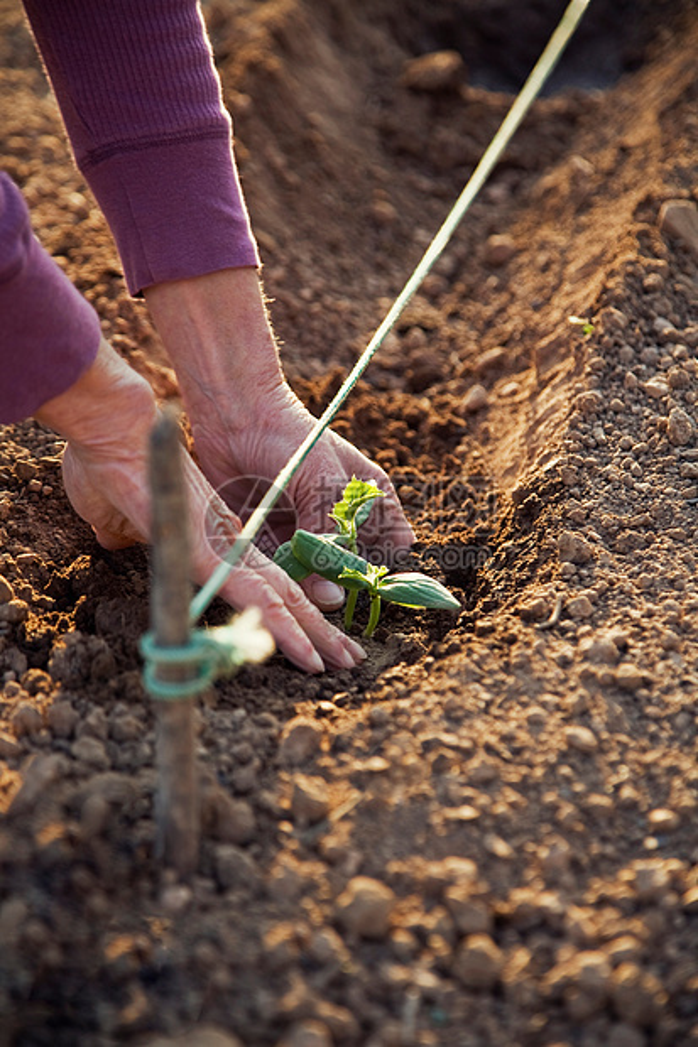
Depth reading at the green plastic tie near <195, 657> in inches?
24.6
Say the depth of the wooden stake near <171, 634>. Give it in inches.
24.8
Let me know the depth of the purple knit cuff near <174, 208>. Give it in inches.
34.9
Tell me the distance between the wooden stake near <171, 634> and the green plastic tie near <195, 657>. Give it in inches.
0.6
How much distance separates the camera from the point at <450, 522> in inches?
38.4
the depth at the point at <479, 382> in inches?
44.9
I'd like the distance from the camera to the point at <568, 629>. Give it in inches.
31.6
